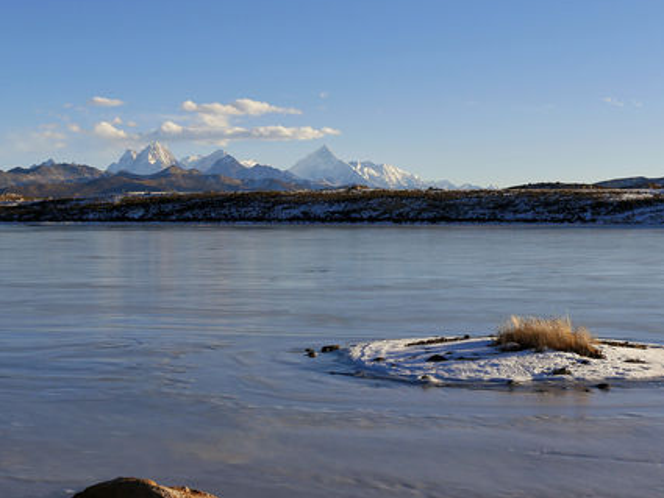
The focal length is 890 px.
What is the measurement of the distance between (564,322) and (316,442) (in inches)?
227

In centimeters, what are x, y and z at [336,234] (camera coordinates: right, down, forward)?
(28, -87, 5592)

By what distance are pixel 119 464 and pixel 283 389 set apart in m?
3.20

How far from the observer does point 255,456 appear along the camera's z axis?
740 centimetres

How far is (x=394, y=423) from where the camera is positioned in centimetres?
861

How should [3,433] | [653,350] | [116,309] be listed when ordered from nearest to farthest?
[3,433] < [653,350] < [116,309]

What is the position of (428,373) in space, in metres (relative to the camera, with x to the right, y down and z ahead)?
(1.18, 1.52, 10.92)

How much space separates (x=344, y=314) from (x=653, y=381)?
24.5ft

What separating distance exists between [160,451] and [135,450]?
23 cm

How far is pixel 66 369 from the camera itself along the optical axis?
11274 millimetres

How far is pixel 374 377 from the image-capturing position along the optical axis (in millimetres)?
10891

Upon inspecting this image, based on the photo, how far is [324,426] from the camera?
8465 millimetres

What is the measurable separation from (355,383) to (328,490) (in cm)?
395

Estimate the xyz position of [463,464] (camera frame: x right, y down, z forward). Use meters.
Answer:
(1.06, 1.75, 7.27)

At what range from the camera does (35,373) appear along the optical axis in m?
10.9

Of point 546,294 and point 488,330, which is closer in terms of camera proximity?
point 488,330

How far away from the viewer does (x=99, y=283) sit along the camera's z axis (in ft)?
78.1

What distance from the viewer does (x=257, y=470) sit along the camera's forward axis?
7021 millimetres

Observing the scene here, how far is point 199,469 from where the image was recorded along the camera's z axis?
278 inches

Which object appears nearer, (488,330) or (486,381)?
(486,381)

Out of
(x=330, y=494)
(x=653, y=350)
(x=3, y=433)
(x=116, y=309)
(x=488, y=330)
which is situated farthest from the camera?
(x=116, y=309)

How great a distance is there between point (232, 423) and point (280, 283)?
15.0 m

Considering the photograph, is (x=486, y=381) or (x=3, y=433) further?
(x=486, y=381)
